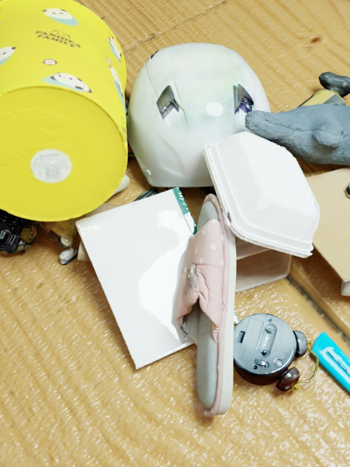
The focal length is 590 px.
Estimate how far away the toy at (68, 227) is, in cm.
86.1
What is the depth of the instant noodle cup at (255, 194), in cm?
76.5
